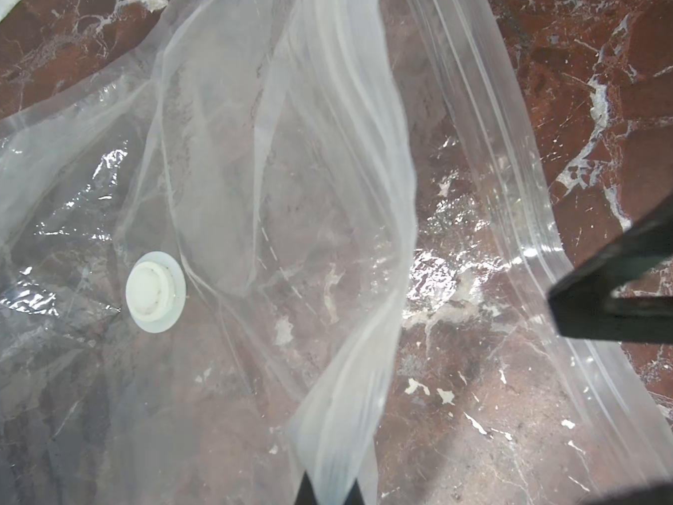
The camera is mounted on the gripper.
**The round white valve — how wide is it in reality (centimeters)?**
4.6cm.

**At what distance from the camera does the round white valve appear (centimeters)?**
25.1cm.

